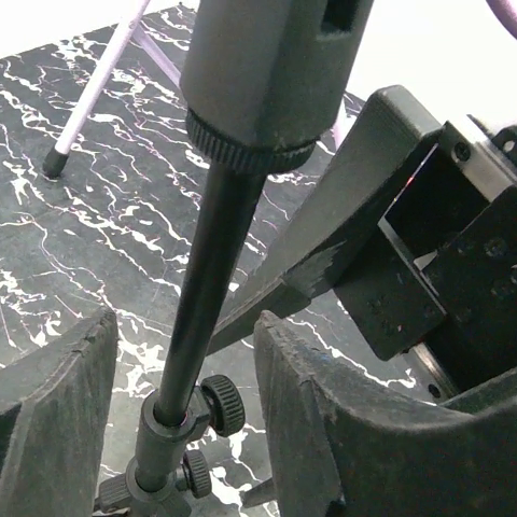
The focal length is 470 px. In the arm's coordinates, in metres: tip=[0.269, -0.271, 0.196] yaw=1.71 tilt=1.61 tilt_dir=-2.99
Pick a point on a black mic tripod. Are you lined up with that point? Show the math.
Black mic tripod: pixel (271, 54)
Where the gripper would land if it went straight down: (142, 489)
Offset right in the image ≈ 0.000 m
Offset up in the image ≈ -0.020 m, ignoring height (the point only appears above the landing spot because of the viewpoint)
Image right, in the arm's axes = (cos(yaw), sin(yaw)) = (cos(1.71), sin(1.71)) = (-0.139, 0.990)
Image up, in the arm's axes = (-sin(yaw), cos(yaw)) = (-0.990, -0.139)
Move = offset right * image right + offset up * image up = 0.000 * (-0.139, 0.990) + (-0.020) * (-0.990, -0.139) = (0.020, 0.003) m
Goal = tip + move = (0.269, -0.271) + (0.020, 0.003) = (0.289, -0.268) m
Length of the move = sqrt(0.020^2 + 0.003^2) = 0.02022 m
Lined up (within 0.02 m)? 0.02022 >= 0.02, so no
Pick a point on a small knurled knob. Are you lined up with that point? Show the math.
Small knurled knob: pixel (221, 392)
Where the gripper would land if it went straight down: (142, 489)
Offset right in the image ≈ 0.019 m
Offset up in the image ≈ -0.007 m, ignoring height (the point only appears above the landing spot because of the viewpoint)
Image right, in the arm's axes = (cos(yaw), sin(yaw)) = (cos(1.71), sin(1.71)) = (-0.139, 0.990)
Image up, in the arm's axes = (-sin(yaw), cos(yaw)) = (-0.990, -0.139)
Move = offset right * image right + offset up * image up = 0.019 * (-0.139, 0.990) + (-0.007) * (-0.990, -0.139) = (0.004, 0.020) m
Goal = tip + move = (0.269, -0.271) + (0.004, 0.020) = (0.273, -0.251) m
Length of the move = sqrt(0.004^2 + 0.020^2) = 0.02040 m
Lined up (within 0.02 m)? 0.02040 >= 0.02, so no
